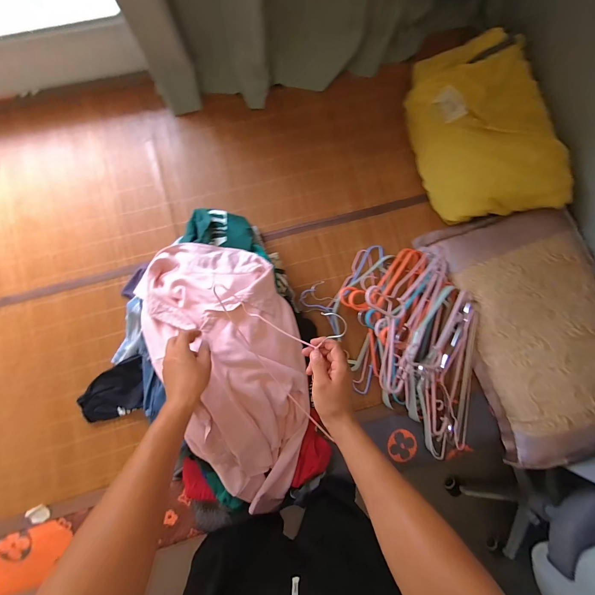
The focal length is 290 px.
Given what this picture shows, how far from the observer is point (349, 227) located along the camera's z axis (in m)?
0.91

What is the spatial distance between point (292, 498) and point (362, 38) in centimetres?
131.2

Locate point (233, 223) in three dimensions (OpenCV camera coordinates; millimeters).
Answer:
(-186, -215, 841)

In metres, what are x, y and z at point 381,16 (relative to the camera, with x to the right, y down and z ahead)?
(0.240, -0.806, 0.826)

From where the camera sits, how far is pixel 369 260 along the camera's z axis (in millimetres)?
881

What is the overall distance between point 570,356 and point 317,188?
0.83 m

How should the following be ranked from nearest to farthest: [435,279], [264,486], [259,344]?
[259,344] → [264,486] → [435,279]

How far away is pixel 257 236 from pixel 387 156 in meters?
0.49

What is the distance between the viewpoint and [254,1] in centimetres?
69.2

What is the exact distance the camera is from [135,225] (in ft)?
2.86

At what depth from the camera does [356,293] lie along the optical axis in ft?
2.62

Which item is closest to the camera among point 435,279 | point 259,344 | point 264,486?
point 259,344

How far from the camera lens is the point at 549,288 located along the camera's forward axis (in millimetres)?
787

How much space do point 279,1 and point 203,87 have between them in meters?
0.32

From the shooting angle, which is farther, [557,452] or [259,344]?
[557,452]

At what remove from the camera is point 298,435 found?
74.6 cm

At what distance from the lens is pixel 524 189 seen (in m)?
0.76

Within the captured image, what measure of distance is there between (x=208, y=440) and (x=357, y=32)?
1162 millimetres

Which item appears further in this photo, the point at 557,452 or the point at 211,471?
the point at 557,452

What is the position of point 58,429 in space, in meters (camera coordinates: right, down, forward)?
(-0.640, 0.353, 0.783)

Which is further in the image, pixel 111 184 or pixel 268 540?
pixel 111 184

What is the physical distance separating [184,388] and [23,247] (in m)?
0.79

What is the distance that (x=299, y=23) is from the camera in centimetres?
77.6
